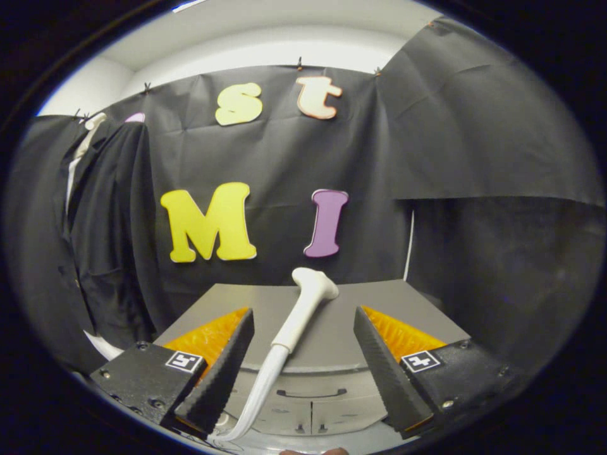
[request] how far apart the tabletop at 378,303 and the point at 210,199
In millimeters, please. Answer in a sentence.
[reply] Between the tabletop at 378,303 and the point at 210,199, the distance is 655 millimetres.
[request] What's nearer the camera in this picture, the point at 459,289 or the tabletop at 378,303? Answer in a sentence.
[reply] In this photo, of the point at 459,289 and the tabletop at 378,303, the one closer to the camera is the tabletop at 378,303.
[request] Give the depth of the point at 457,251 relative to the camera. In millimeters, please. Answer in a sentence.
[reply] The picture puts the point at 457,251 at a depth of 468 millimetres.
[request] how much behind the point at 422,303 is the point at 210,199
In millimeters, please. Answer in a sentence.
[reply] The point at 210,199 sits deeper in the scene than the point at 422,303, by 342 millimetres.
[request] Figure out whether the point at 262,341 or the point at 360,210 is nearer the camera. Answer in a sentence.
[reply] The nearer to the camera, of the point at 360,210 and the point at 262,341, is the point at 262,341.
